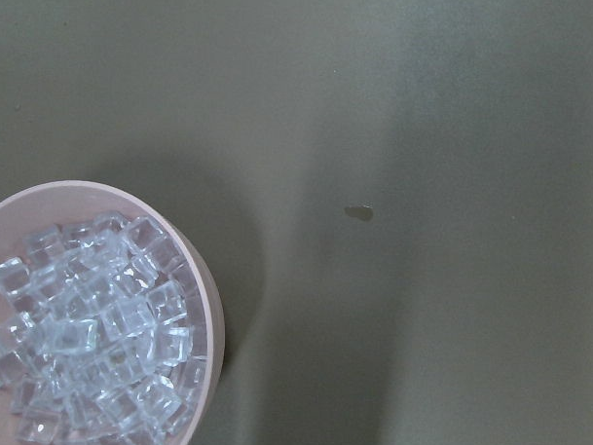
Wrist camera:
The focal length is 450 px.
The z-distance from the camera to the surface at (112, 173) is 39 cm.
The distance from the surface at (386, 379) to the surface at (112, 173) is 28 cm.
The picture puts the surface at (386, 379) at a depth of 33 cm.
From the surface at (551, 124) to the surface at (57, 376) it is 39 cm.
